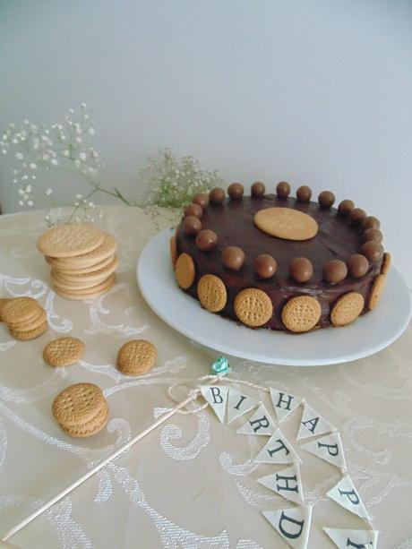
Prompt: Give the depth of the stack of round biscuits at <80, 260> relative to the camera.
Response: 59.3 cm

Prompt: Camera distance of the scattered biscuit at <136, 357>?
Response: 53.8 cm

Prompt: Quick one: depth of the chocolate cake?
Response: 57.1 cm

